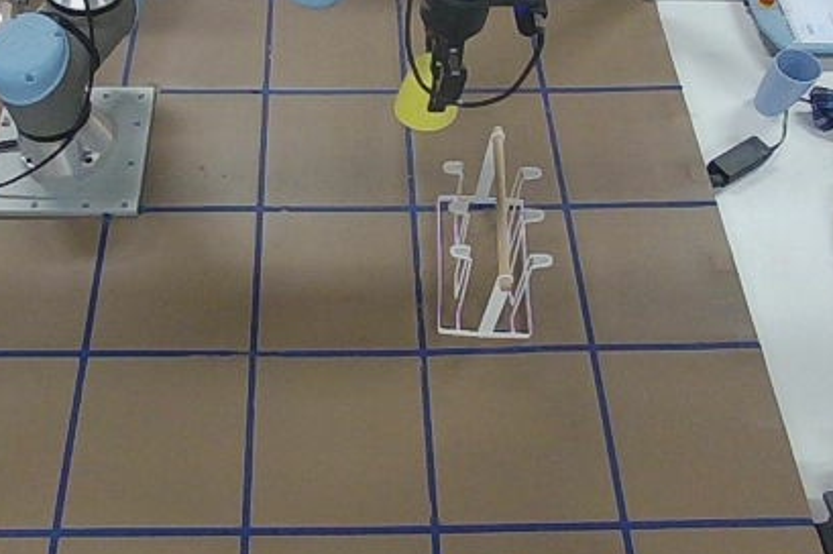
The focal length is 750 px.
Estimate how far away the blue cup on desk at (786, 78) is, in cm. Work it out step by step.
Endpoints: (762, 107), (810, 49)
Real size ≈ 12.8 cm
Size in the image = sqrt((810 - 762)^2 + (107 - 49)^2) = 75 px
Distance = focal length * real size / size in the image = 750 * 12.8 / 75 = 128.0 cm
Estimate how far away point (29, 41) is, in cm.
103.2
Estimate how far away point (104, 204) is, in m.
1.17
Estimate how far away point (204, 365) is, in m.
1.05
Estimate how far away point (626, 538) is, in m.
0.94
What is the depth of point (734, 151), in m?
1.30
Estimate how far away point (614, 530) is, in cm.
94.3
